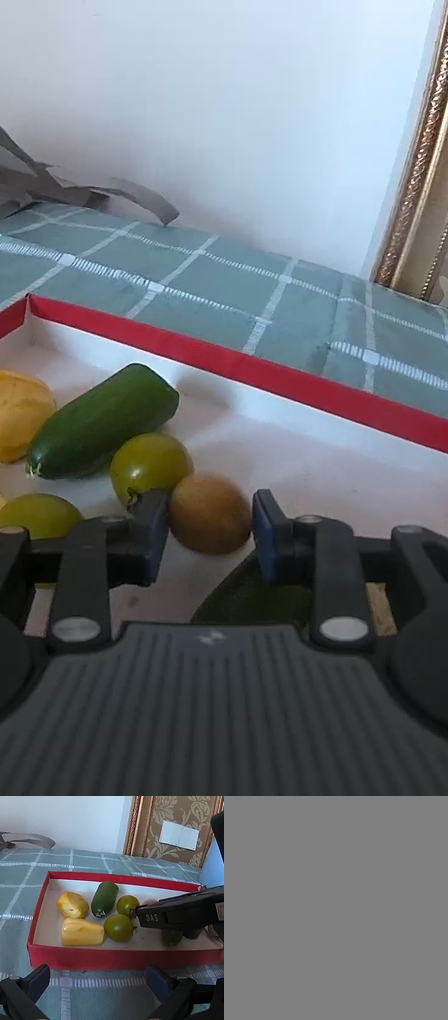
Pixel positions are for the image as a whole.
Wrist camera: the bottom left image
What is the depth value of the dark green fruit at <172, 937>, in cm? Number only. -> 24.6
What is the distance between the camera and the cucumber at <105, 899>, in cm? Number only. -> 27.3
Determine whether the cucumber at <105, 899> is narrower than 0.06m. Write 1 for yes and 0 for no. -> 1
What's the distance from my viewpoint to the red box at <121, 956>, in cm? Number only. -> 18.4
